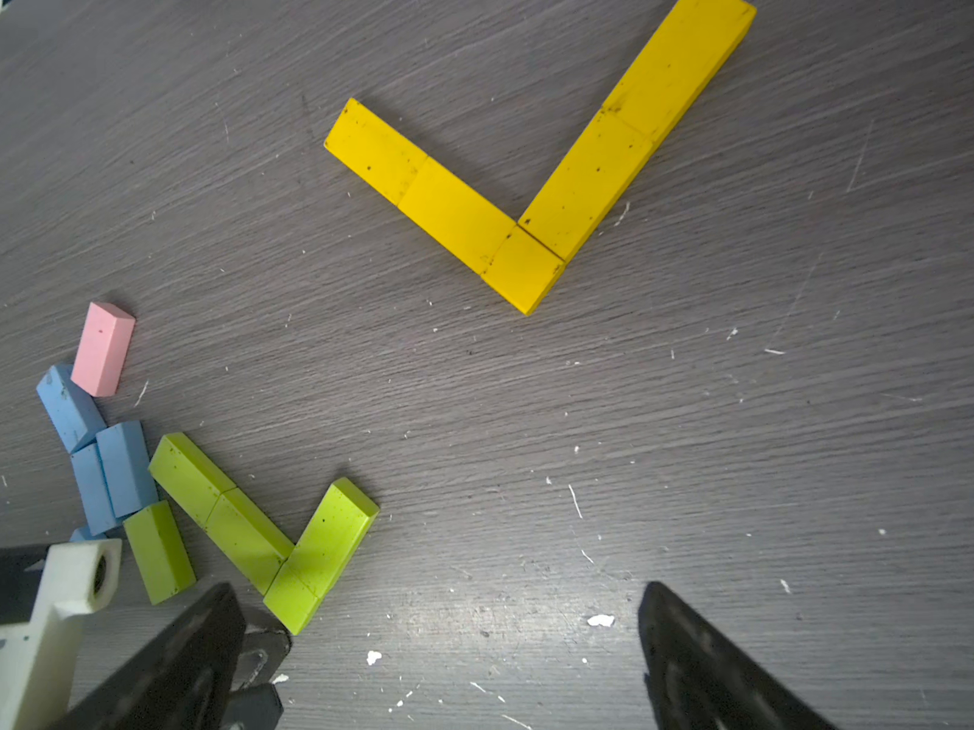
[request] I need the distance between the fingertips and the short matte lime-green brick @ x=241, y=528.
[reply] Around 22 cm, I'd say.
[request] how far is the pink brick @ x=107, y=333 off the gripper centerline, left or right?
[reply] Should be 25 cm left.
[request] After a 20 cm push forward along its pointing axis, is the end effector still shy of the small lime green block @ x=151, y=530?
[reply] No.
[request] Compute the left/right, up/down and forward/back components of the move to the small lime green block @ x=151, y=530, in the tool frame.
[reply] Move the gripper 21 cm left, 14 cm down and 15 cm forward.
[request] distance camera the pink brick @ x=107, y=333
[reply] 30 cm, roughly.
